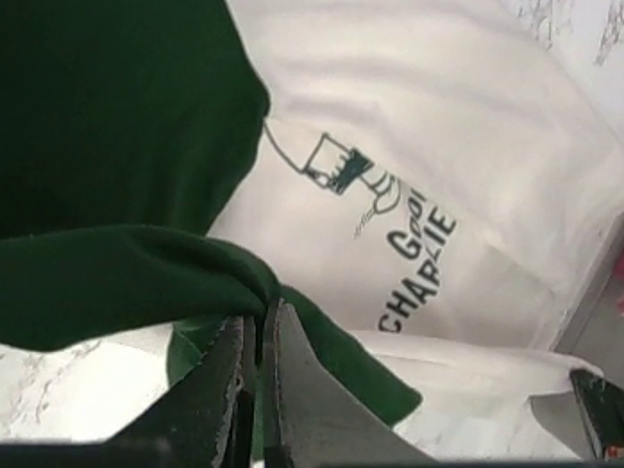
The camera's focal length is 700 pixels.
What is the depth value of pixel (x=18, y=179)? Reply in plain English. Seen from the camera, pixel (x=18, y=179) lies at a depth of 302 millimetres.
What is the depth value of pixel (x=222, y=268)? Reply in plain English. Seen from the camera, pixel (x=222, y=268) lies at a depth of 152 millimetres.
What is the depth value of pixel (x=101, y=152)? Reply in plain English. Seen from the camera, pixel (x=101, y=152) lies at a depth of 319 millimetres.
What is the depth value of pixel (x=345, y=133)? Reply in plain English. Seen from the camera, pixel (x=345, y=133) lies at a depth of 416 millimetres.
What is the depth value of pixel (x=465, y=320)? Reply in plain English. Seen from the camera, pixel (x=465, y=320) lies at a depth of 561 millimetres.
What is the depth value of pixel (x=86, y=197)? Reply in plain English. Seen from the camera, pixel (x=86, y=197) lies at a depth of 324 millimetres.
